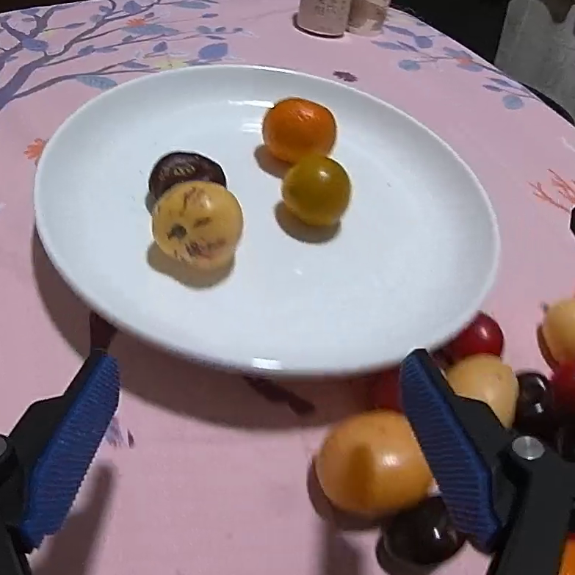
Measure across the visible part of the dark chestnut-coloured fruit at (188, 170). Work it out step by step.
Actual span ≈ 3.9 cm
Edge pixels: (148, 179), (218, 165)
Span in pixels = √((218 - 148)² + (179 - 165)²) = 71 px
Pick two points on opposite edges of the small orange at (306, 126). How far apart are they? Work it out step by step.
Actual span ≈ 4.5 cm
Edge pixels: (263, 136), (334, 120)
Span in pixels = √((334 - 263)² + (136 - 120)²) = 73 px
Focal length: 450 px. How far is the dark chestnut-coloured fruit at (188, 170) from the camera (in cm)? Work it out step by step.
Depth = focal length × actual span / span in pixels = 450 × 3.9 / 71 = 24.7 cm
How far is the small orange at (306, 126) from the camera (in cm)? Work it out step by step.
Depth = focal length × actual span / span in pixels = 450 × 4.5 / 73 = 27.7 cm
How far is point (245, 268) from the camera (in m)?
0.223
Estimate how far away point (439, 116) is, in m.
0.403
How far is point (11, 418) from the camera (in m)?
0.153
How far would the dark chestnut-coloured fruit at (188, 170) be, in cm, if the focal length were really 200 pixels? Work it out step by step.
Depth = focal length × actual span / span in pixels = 200 × 3.9 / 71 = 11.0 cm
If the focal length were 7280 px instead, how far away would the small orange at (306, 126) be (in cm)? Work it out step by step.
Depth = focal length × actual span / span in pixels = 7280 × 4.5 / 73 = 448.8 cm
